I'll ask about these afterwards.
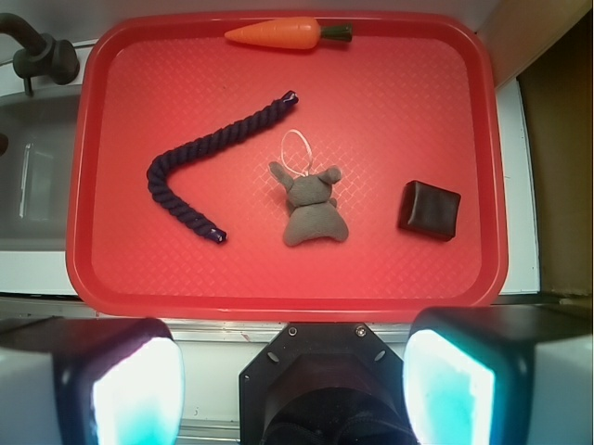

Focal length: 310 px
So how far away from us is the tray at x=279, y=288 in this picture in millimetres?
287
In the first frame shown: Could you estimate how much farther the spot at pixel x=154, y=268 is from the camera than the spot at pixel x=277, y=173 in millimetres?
46
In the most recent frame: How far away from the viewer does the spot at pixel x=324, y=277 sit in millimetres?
287
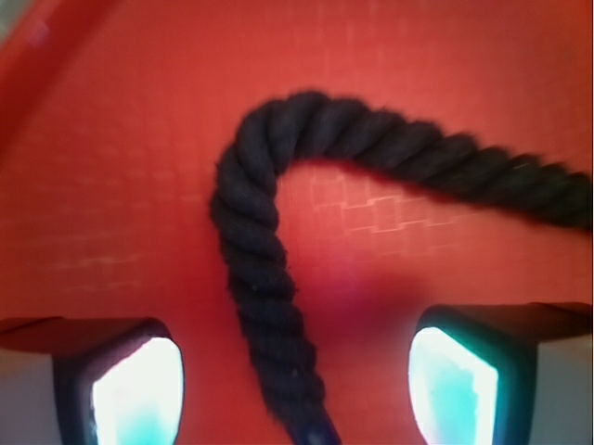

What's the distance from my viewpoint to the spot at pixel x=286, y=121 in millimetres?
77
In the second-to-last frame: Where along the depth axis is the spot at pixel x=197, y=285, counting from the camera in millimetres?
289
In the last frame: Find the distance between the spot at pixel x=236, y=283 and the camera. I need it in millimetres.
80
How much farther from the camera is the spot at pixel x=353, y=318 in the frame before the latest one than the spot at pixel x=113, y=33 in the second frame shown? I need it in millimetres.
180
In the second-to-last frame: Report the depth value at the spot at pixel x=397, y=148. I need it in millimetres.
298
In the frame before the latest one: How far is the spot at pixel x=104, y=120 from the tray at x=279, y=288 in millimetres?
251
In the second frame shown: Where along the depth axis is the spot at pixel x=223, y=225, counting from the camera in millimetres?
79
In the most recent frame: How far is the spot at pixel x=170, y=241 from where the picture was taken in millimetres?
94
